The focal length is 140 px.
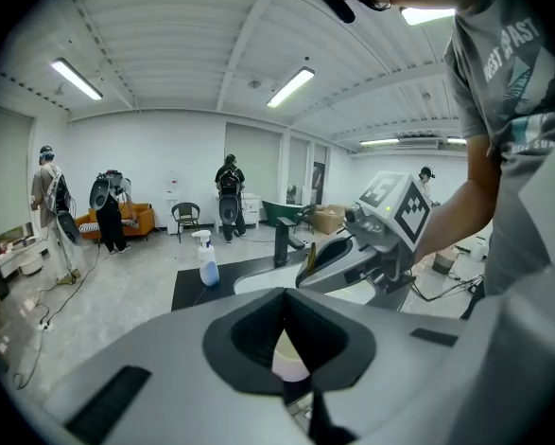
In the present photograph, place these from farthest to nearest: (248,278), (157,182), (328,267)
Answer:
1. (157,182)
2. (248,278)
3. (328,267)

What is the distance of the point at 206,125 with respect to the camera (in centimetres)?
266.2

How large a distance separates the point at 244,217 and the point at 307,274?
3.161 m

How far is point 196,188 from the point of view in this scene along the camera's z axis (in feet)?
9.586

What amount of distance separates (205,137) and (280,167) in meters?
2.055

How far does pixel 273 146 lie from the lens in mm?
3651

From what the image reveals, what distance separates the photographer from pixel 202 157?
2.826 metres

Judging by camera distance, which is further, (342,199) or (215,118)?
(342,199)

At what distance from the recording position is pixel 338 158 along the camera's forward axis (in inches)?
185.57

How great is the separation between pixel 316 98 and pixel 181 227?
3822mm

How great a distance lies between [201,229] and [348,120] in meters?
4.411

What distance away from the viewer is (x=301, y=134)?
3863 mm

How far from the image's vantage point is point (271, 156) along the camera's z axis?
3.713 meters

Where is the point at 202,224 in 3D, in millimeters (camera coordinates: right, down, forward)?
(-1769, 58, 3191)

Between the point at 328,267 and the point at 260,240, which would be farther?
the point at 260,240

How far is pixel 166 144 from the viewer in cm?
239.1

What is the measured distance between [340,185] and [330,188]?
1.919ft

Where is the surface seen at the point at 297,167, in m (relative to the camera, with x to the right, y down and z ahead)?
(0.604, -1.712, 4.209)

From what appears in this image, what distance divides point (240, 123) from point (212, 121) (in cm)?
67.3

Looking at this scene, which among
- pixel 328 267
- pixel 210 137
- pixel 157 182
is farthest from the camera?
pixel 210 137

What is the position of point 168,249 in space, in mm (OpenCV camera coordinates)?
(-1817, 451, 2063)

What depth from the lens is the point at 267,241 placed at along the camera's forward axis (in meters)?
2.711

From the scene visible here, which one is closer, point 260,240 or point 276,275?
point 276,275
